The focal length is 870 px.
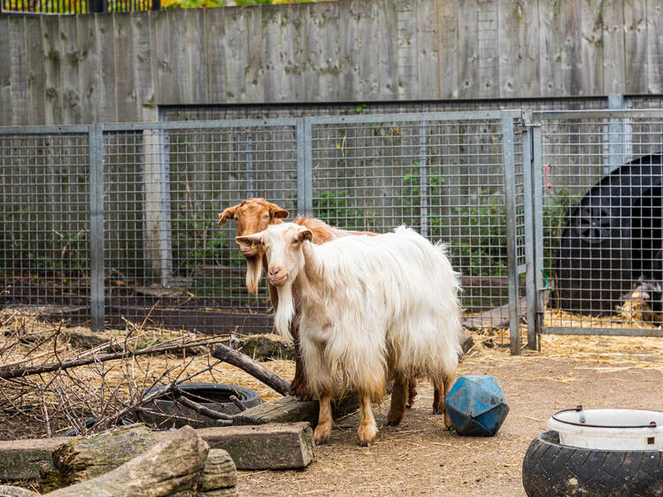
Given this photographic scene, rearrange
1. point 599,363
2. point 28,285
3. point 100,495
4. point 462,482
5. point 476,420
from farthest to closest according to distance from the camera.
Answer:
point 28,285
point 599,363
point 476,420
point 462,482
point 100,495

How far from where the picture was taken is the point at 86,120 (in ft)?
36.2

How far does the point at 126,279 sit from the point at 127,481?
6.28m

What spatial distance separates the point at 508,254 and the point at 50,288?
5009mm

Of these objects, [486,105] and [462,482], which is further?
[486,105]

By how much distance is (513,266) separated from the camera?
795 centimetres

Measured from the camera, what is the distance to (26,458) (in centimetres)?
438

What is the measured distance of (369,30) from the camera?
1044 centimetres

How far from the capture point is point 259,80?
35.1 feet

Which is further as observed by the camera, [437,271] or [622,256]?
[622,256]

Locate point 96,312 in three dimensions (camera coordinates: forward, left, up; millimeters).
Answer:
(8671, 2357, -642)

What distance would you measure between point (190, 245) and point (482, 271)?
329 centimetres

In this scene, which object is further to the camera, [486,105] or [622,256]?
[486,105]

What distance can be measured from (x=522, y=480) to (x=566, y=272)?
5.42m

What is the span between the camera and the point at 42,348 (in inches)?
329

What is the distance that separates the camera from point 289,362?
25.4 ft

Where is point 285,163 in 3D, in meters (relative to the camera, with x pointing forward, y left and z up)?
(10.38, 0.55, 1.02)

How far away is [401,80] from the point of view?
10.4 meters

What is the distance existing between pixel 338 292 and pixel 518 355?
3.42 m

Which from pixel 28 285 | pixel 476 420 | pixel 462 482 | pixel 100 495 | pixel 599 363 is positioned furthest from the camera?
pixel 28 285

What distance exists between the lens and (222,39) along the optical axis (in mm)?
10726

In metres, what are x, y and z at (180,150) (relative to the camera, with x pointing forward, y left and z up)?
(10.56, 1.85, 1.19)

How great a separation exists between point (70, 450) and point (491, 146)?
24.0 feet
